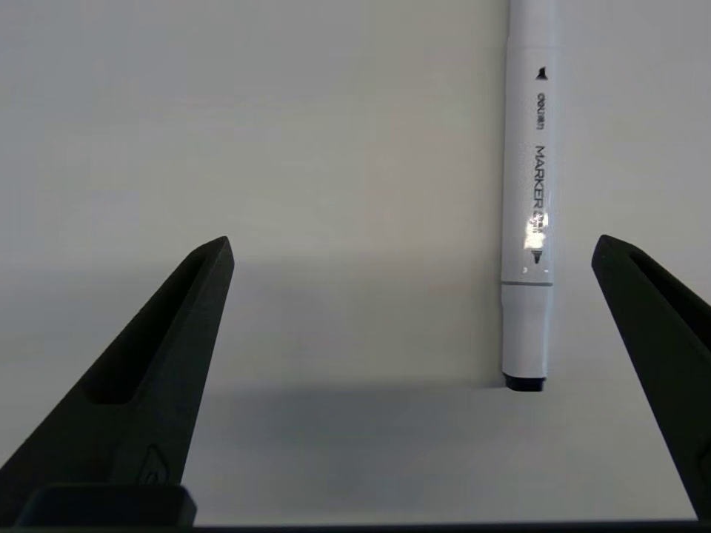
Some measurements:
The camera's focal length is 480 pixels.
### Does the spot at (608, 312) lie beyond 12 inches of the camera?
No.

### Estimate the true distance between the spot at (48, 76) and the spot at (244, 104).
2.8 inches.

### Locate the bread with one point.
I can't find the bread in this picture.

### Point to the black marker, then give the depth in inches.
(529, 223), 6.6 inches

